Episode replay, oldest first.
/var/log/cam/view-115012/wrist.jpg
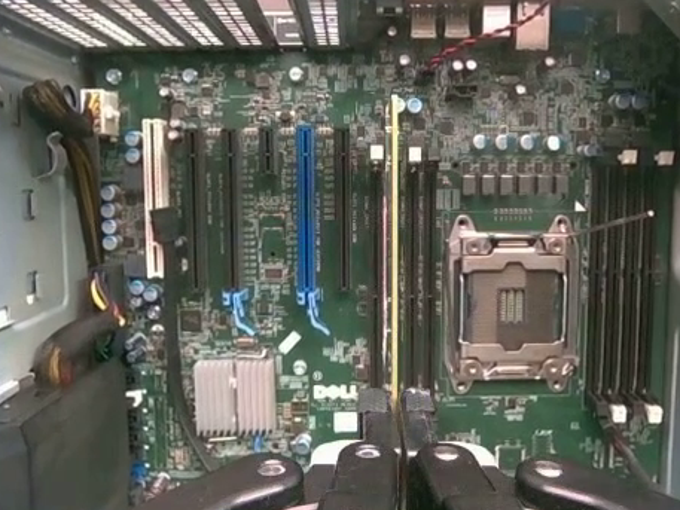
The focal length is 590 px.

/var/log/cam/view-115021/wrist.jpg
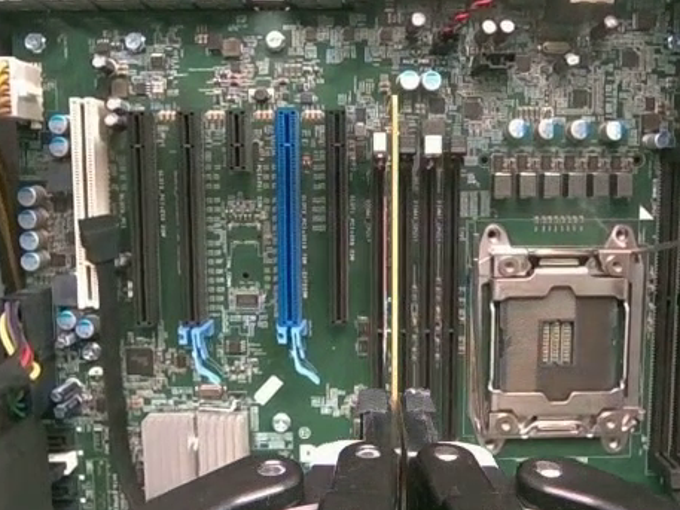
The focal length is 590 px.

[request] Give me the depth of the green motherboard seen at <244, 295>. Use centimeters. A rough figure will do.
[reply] roughly 26 cm
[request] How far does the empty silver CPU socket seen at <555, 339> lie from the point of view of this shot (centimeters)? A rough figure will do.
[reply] roughly 25 cm
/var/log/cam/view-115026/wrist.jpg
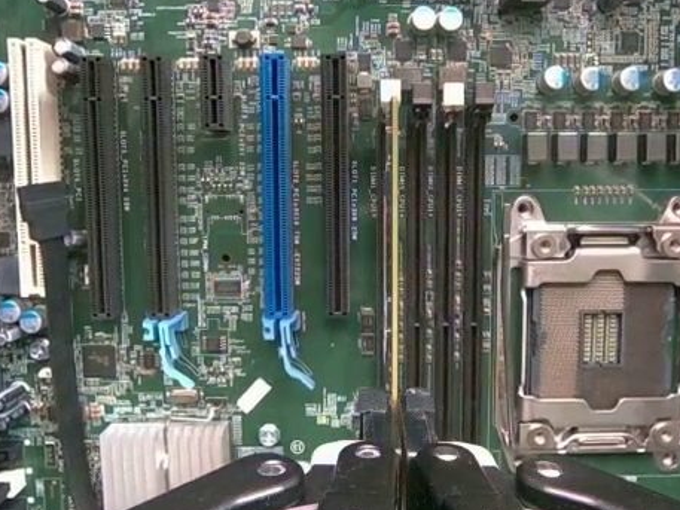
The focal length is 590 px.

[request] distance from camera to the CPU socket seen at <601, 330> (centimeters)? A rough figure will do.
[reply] roughly 21 cm
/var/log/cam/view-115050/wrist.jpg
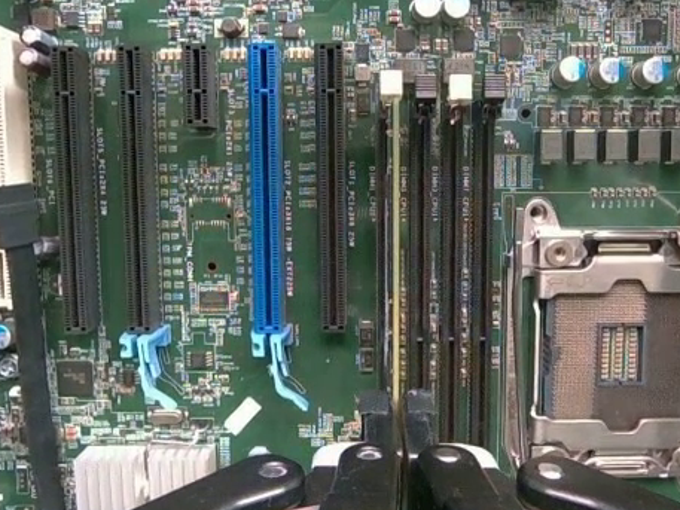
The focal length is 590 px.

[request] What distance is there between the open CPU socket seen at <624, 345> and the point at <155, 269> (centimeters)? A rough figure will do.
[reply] roughly 16 cm
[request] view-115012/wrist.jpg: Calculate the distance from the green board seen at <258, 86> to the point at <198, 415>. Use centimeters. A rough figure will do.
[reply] roughly 19 cm
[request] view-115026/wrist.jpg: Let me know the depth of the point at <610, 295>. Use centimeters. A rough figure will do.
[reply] roughly 21 cm
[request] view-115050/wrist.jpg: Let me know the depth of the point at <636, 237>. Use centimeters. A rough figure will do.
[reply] roughly 19 cm
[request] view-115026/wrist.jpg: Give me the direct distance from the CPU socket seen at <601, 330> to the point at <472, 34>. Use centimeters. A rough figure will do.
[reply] roughly 12 cm
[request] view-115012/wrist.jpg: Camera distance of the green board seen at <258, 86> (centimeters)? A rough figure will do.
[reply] roughly 32 cm
